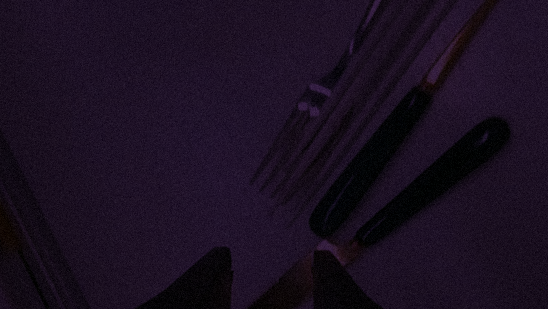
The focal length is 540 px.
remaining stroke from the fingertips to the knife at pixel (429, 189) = 7.2 cm
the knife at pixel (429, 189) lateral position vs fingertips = 6.6 cm to the right
